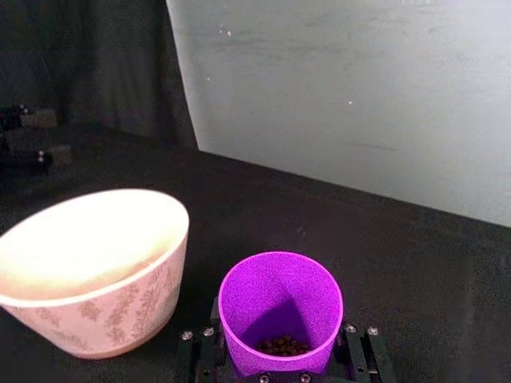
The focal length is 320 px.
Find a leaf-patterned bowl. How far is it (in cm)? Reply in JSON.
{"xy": [98, 323], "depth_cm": 18.6}
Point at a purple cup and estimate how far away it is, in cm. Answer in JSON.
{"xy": [275, 294], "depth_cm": 16.7}
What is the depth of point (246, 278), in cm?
16.0
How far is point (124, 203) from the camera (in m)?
0.277
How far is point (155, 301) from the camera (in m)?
0.209
